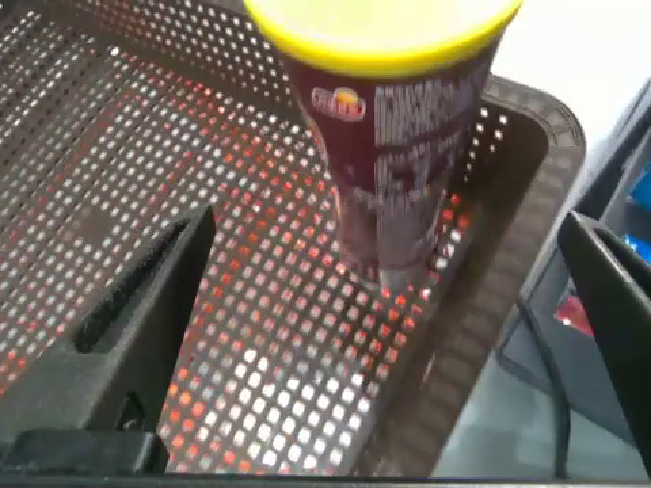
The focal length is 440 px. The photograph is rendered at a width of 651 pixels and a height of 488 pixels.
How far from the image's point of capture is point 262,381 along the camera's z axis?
279 mm

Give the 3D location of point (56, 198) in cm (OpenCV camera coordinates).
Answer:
(-20.5, -3.5, 34.9)

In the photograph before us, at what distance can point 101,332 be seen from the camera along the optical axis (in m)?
0.086

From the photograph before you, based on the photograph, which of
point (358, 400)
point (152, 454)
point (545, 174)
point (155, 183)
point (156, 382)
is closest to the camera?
point (152, 454)

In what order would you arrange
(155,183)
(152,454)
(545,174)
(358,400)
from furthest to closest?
(155,183) → (358,400) → (545,174) → (152,454)

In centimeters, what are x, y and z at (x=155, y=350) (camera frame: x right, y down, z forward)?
(-3.4, 2.2, 9.2)

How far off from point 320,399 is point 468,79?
0.702 feet

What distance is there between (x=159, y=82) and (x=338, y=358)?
263 mm

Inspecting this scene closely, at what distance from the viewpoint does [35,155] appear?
1.202 ft

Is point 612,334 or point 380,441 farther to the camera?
point 380,441

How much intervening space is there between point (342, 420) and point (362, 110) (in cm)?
20.6

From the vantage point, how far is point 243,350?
28.7cm

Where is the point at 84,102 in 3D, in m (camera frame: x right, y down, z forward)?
(-0.198, -0.117, 0.376)

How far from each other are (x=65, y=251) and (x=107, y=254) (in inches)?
1.39

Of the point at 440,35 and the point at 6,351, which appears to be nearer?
the point at 440,35

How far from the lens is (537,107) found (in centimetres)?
21.8

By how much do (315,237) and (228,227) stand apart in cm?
6.5

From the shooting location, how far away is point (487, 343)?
193mm

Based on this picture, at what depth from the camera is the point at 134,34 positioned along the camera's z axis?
360 mm

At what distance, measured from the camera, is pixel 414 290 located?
279 mm

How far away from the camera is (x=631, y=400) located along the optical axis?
0.294ft

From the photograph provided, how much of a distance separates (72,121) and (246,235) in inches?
7.37
